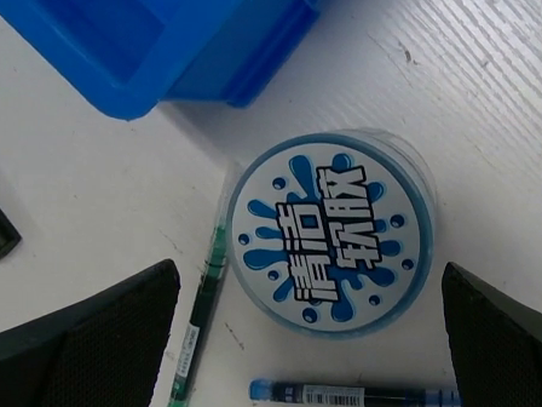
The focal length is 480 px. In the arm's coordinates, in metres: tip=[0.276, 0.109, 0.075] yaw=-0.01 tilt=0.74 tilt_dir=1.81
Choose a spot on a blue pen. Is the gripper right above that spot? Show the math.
Blue pen: pixel (369, 397)
Spot straight below the gripper: (308, 273)
Gap right in the image ≈ 0.013 m
Gap up in the image ≈ -0.077 m
Image right, in the arm's axes = (cos(yaw), sin(yaw)) = (cos(-0.01), sin(-0.01)) = (1.000, -0.010)
Image up, in the arm's axes = (-sin(yaw), cos(yaw)) = (0.010, 1.000)
Move = gap right * image right + gap up * image up = 0.013 * (1.000, -0.010) + (-0.077) * (0.010, 1.000) = (0.012, -0.077) m
Target = tip + move = (0.276, 0.109) + (0.012, -0.077) = (0.288, 0.032) m
Length of the move = sqrt(0.012^2 + (-0.077)^2) = 0.078 m
Lined up (within 0.02 m)? 0.078 >= 0.02, so no
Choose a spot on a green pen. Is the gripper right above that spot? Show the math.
Green pen: pixel (208, 294)
Spot straight below the gripper: (308, 273)
Gap right in the image ≈ -0.066 m
Gap up in the image ≈ -0.034 m
Image right, in the arm's axes = (cos(yaw), sin(yaw)) = (cos(-0.01), sin(-0.01)) = (1.000, -0.010)
Image up, in the arm's axes = (-sin(yaw), cos(yaw)) = (0.010, 1.000)
Move = gap right * image right + gap up * image up = -0.066 * (1.000, -0.010) + (-0.034) * (0.010, 1.000) = (-0.066, -0.033) m
Target = tip + move = (0.276, 0.109) + (-0.066, -0.033) = (0.210, 0.076) m
Length of the move = sqrt((-0.066)^2 + (-0.033)^2) = 0.074 m
Lined up (within 0.02 m)? 0.074 >= 0.02, so no
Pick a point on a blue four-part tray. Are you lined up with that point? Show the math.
Blue four-part tray: pixel (146, 12)
Spot straight below the gripper: (308, 273)
Gap right in the image ≈ -0.086 m
Gap up in the image ≈ 0.094 m
Image right, in the arm's axes = (cos(yaw), sin(yaw)) = (cos(-0.01), sin(-0.01)) = (1.000, -0.010)
Image up, in the arm's axes = (-sin(yaw), cos(yaw)) = (0.010, 1.000)
Move = gap right * image right + gap up * image up = -0.086 * (1.000, -0.010) + 0.094 * (0.010, 1.000) = (-0.085, 0.095) m
Target = tip + move = (0.276, 0.109) + (-0.085, 0.095) = (0.191, 0.204) m
Length of the move = sqrt((-0.085)^2 + 0.095^2) = 0.127 m
Lined up (within 0.02 m)? 0.127 >= 0.02, so no
